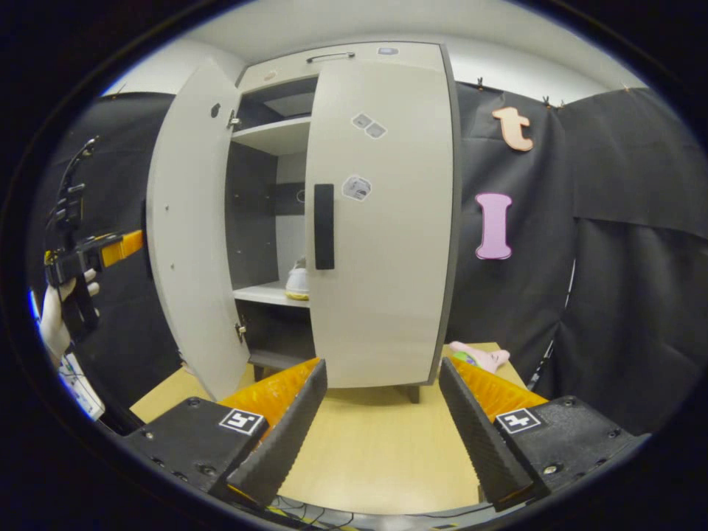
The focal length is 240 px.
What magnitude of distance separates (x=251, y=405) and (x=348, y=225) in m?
0.356

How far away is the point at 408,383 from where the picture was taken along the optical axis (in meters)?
0.488

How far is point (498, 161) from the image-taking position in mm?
784

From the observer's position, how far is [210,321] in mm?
438

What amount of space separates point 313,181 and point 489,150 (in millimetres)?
856

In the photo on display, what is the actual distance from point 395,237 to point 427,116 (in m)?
0.272

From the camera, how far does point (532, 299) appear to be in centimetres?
86.8

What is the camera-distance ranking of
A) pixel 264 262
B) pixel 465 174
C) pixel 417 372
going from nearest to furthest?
1. pixel 417 372
2. pixel 264 262
3. pixel 465 174

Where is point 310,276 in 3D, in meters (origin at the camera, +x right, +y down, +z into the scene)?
(-0.081, 0.023, 0.426)

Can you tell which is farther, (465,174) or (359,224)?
(465,174)

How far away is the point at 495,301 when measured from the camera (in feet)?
2.995

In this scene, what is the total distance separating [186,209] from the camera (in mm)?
363

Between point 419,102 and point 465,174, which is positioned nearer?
point 419,102

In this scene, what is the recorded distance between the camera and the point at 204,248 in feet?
1.410

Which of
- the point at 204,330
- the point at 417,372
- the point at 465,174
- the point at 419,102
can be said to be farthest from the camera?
the point at 465,174

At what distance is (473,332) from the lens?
964 mm

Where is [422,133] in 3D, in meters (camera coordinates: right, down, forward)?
(0.114, -0.272, 0.348)

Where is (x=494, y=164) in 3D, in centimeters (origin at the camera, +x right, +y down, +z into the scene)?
(58.6, -50.0, 79.2)

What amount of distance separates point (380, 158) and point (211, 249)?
40.5 cm

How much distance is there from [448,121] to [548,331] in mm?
1217

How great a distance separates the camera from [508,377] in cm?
55.1

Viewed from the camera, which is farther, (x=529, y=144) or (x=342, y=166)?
(x=529, y=144)

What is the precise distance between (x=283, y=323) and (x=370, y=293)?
46.5 cm
